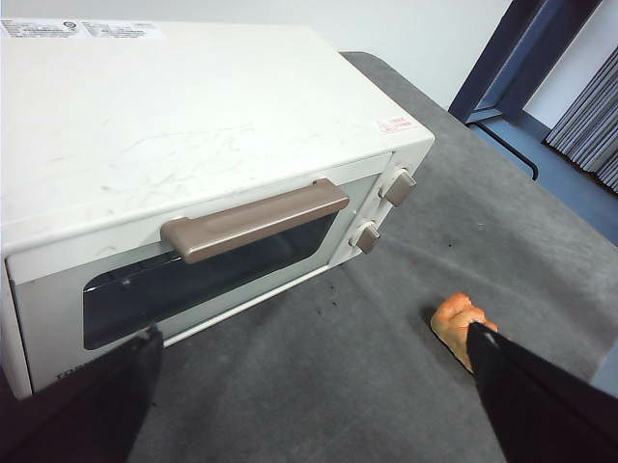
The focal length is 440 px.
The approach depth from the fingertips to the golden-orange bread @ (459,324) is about thirty-two centimetres.
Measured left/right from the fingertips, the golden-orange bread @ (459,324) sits sixteen centimetres right.
